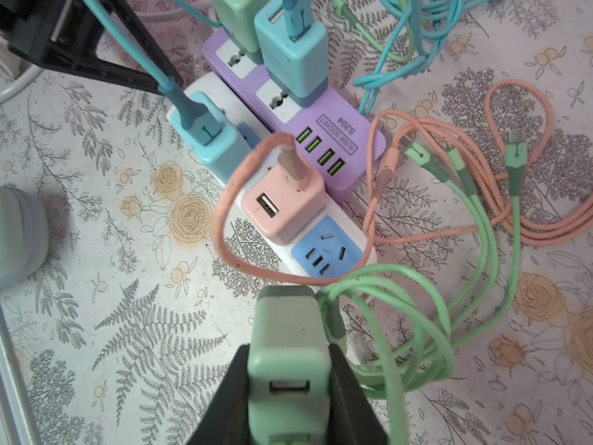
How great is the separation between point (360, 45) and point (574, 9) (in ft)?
0.53

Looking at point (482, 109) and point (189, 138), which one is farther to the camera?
point (482, 109)

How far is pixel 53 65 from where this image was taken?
0.15 metres

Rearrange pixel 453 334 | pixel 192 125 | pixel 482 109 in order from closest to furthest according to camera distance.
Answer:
pixel 192 125 → pixel 453 334 → pixel 482 109

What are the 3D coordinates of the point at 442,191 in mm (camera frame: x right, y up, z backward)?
(107, 21, -192)

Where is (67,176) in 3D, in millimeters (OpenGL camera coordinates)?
(-213, 40, -232)

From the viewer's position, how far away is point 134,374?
19.8 cm

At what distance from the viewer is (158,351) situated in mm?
198

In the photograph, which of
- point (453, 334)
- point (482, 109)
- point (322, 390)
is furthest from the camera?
point (482, 109)

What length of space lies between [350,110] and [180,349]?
0.676 feet

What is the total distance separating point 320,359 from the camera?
7.7 cm

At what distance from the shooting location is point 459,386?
17.3 cm

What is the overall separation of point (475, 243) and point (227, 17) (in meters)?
0.22

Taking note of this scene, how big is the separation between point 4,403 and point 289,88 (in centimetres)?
31.9

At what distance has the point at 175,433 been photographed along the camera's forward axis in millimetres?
188

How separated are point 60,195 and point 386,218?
28.6cm

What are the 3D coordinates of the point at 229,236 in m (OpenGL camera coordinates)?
(-0.054, -0.010, -0.205)

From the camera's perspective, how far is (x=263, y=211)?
128mm

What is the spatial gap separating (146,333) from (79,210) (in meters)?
0.12

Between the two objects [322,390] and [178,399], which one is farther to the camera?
[178,399]

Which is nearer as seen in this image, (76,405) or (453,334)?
(453,334)

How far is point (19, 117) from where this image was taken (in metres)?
0.25

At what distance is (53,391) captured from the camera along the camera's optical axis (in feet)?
0.67
